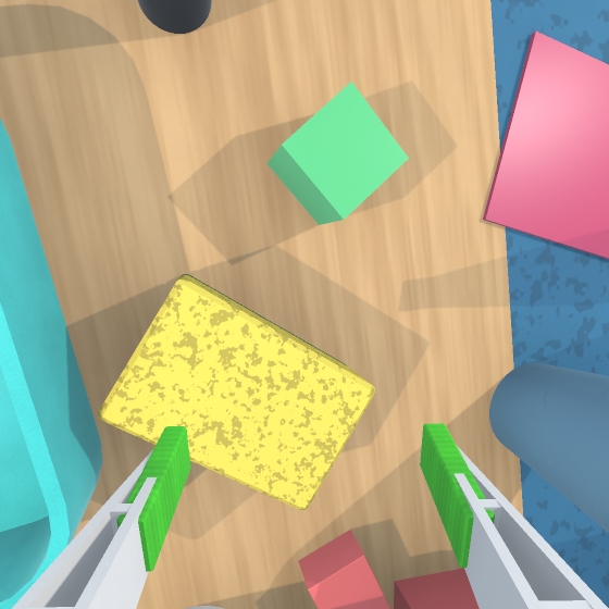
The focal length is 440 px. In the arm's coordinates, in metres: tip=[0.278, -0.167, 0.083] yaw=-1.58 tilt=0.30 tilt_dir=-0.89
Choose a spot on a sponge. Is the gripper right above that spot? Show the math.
Sponge: pixel (239, 394)
Going straight down, the gripper lands at: (268, 379)
Error right in the picture ≈ -0.011 m
Error up in the picture ≈ -0.005 m
Picture right, in the arm's axes = (cos(yaw), sin(yaw)) = (cos(-1.58), sin(-1.58)) = (-0.009, -1.000)
Picture up, in the arm's axes = (-sin(yaw), cos(yaw)) = (1.000, -0.009)
Move = error right × picture right + error up × picture up = -0.011 × (-0.009, -1.000) + (-0.005) × (1.000, -0.009) = (-0.005, 0.011) m
New position = tip + move = (0.278, -0.167) + (-0.005, 0.011) = (0.273, -0.156) m
Distance to move = √((-0.005)² + 0.011²) = 0.012 m
Lined up (within 0.02 m)? 0.012 < 0.02, so yes
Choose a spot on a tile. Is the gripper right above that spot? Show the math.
Tile: pixel (557, 150)
Going straight down, the gripper lands at: (268, 379)
Error right in the picture ≈ 0.159 m
Error up in the picture ≈ 0.098 m
Picture right, in the arm's axes = (cos(yaw), sin(yaw)) = (cos(-1.58), sin(-1.58)) = (-0.009, -1.000)
Picture up, in the arm's axes = (-sin(yaw), cos(yaw)) = (1.000, -0.009)
Move = error right × picture right + error up × picture up = 0.159 × (-0.009, -1.000) + 0.098 × (1.000, -0.009) = (0.097, -0.160) m
New position = tip + move = (0.278, -0.167) + (0.097, -0.160) = (0.375, -0.327) m
Distance to move = √(0.097² + (-0.160)²) = 0.187 m
Lined up (within 0.02 m)? 0.187 ≥ 0.02, so no
